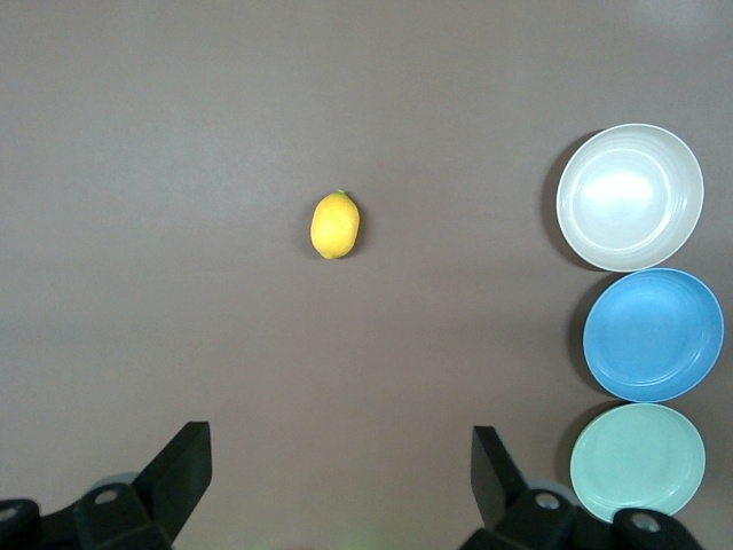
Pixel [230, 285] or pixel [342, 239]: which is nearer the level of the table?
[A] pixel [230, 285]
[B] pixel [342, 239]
[A]
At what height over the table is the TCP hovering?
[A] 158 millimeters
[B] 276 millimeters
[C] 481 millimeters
[C]
